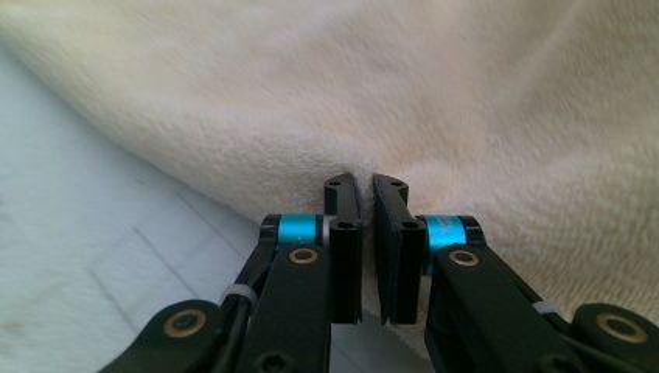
Is the towel near 468,117 nearer the camera than the spot at pixel 261,137, or is it the reverse?
The spot at pixel 261,137
How much farther from the viewer is the spot at pixel 205,191 than the spot at pixel 252,324? Report lengths in inches.
2.6 inches
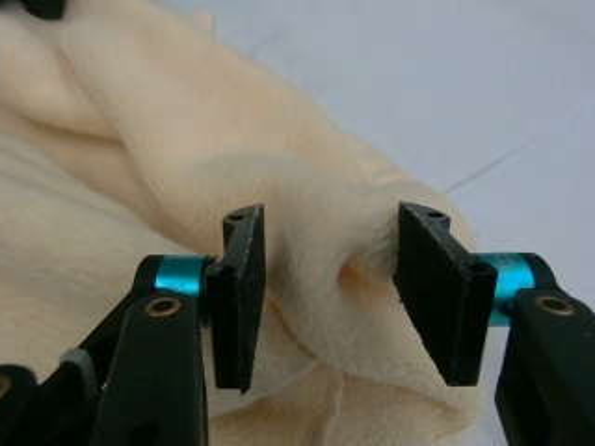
Is the spot at pixel 257,155 nearer the camera than the towel near 333,251, or is it the reverse?
The towel near 333,251
How much farther from the viewer is the spot at pixel 445,25 than the spot at pixel 25,348? Report lengths in inches.
4.7 inches
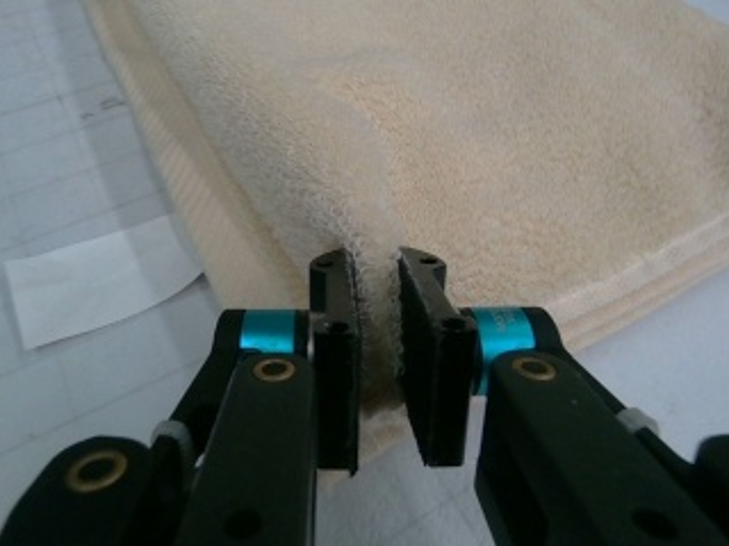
Is the label near 94,292 nearer the camera than the towel near 577,146, or is it the reverse?
The label
How much farther from the viewer is the spot at pixel 46,48 than the spot at pixel 226,144? Report lengths in inches.
1.4 inches
